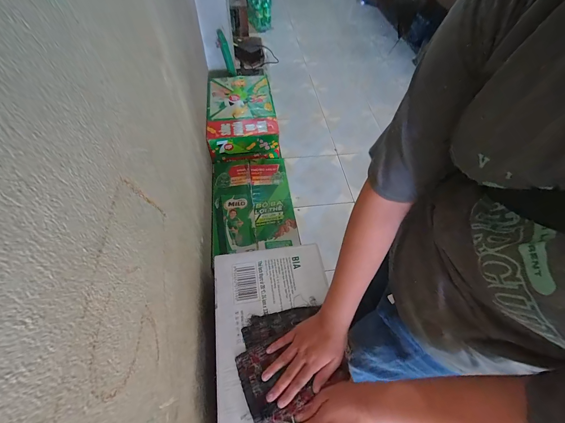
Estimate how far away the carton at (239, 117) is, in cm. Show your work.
Edges: (242, 75), (242, 159)
Physical size ≈ 31.6 cm
Size in pixels = 159 - 75 = 84 px
Focal length ≈ 250 px
Distance from the camera = focal length × physical size / size in pixels = 250 × 31.6 / 84 = 94.0 cm
